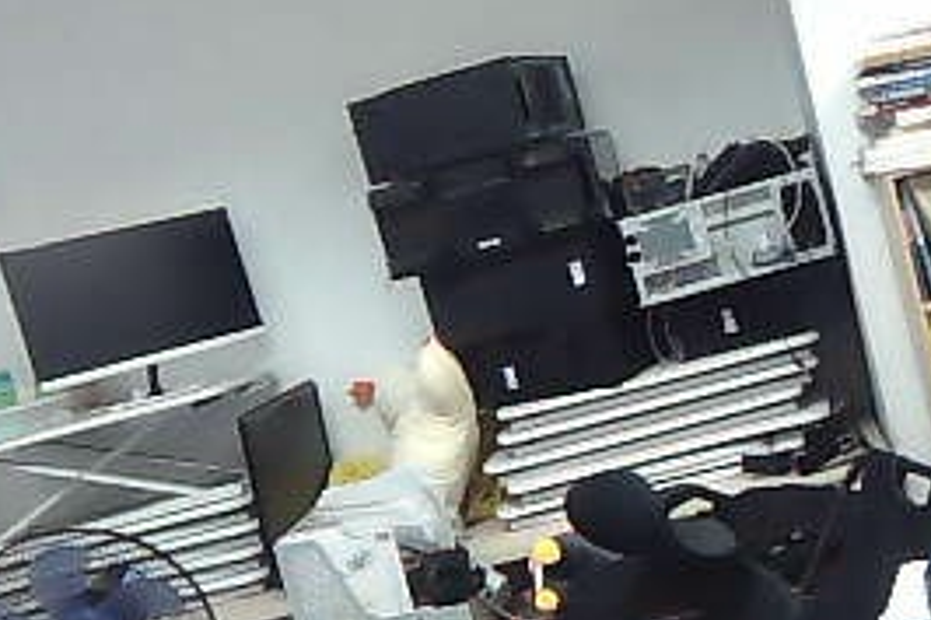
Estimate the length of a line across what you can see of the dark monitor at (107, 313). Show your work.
Actual size ≈ 52.9 cm
Opposite edges: (22, 332), (248, 282)
Size in pixels = √((248 - 22)² + (332 - 282)²) = 231 px
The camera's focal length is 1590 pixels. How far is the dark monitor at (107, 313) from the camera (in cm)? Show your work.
Distance from the camera = focal length · actual size / size in pixels = 1590 · 52.9 / 231 = 364.1 cm
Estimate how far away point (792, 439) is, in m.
3.598
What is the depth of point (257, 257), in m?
3.892
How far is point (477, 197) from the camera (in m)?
3.560
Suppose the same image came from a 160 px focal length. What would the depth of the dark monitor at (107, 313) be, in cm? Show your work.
Distance from the camera = focal length · actual size / size in pixels = 160 · 52.9 / 231 = 36.6 cm
